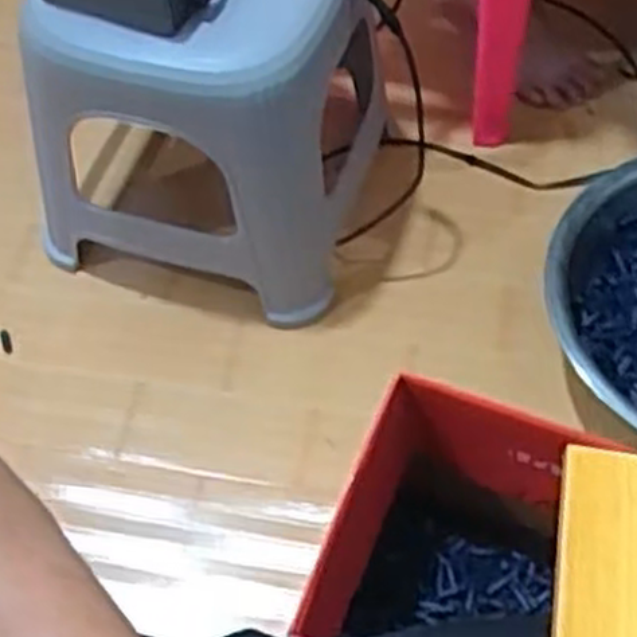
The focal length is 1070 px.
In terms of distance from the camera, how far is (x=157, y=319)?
107.2 centimetres

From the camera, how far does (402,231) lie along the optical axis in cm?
111.0

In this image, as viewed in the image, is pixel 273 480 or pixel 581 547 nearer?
pixel 581 547

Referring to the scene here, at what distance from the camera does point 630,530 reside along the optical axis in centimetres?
41.0

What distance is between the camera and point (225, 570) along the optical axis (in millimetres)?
923

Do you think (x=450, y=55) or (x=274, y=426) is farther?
(x=450, y=55)

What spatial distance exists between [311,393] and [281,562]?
16.3cm

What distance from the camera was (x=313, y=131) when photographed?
2.865ft

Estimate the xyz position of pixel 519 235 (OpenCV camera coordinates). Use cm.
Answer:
(20.1, -8.3, 106.7)

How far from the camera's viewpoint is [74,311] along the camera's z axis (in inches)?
41.95

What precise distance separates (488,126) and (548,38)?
159 mm

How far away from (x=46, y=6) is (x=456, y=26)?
56.3 centimetres

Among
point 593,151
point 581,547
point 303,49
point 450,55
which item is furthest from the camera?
point 450,55

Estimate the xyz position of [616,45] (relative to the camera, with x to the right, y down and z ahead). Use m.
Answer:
(0.333, -0.306, 1.179)

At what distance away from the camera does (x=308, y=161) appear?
35.71 inches

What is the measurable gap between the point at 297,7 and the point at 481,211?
0.349m

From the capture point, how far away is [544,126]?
47.68 inches

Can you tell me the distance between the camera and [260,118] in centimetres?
85.8

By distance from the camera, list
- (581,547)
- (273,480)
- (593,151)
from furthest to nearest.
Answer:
(593,151) → (273,480) → (581,547)

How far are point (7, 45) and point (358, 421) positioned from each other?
2.221 ft

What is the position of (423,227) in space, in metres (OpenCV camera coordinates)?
(0.109, -0.095, 1.104)

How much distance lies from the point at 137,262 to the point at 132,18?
1.071 feet
